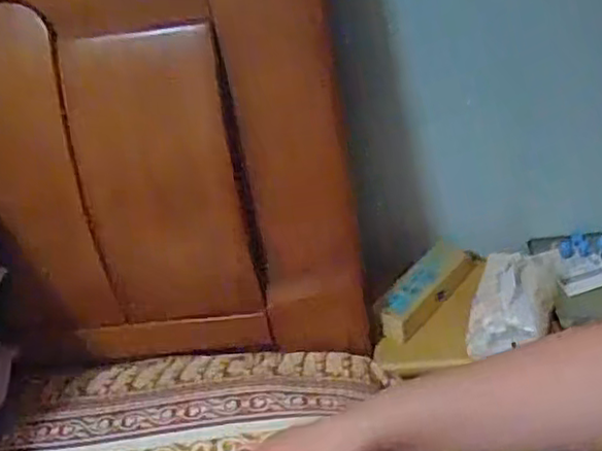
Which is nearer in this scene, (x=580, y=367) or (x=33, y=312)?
(x=580, y=367)

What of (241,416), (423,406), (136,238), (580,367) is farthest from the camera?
(136,238)

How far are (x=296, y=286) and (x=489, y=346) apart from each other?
0.248 m

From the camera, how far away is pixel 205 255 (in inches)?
32.58

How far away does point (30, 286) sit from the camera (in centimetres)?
81.8

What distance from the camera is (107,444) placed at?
751 millimetres

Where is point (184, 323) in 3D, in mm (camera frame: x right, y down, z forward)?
(-145, 123, 854)

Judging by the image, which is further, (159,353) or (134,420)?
(159,353)

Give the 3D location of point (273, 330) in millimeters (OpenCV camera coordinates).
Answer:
(-34, 135, 876)

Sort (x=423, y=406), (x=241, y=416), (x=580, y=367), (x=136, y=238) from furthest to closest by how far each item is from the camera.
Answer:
1. (x=136, y=238)
2. (x=241, y=416)
3. (x=423, y=406)
4. (x=580, y=367)

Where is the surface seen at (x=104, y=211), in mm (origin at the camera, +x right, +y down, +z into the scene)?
(-227, -16, 797)

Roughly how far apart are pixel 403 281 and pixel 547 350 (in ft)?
1.536

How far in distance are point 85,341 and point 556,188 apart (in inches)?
25.19

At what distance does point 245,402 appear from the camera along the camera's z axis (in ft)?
2.458

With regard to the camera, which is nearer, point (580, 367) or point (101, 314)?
point (580, 367)

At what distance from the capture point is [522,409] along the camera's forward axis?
0.429 meters

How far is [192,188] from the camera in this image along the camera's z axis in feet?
2.560

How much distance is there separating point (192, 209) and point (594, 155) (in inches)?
20.27

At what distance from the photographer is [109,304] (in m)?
0.842

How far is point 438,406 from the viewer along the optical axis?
0.453 metres

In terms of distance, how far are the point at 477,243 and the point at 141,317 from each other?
0.477 meters

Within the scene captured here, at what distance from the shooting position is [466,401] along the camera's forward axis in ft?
1.467

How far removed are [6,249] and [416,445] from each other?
551mm
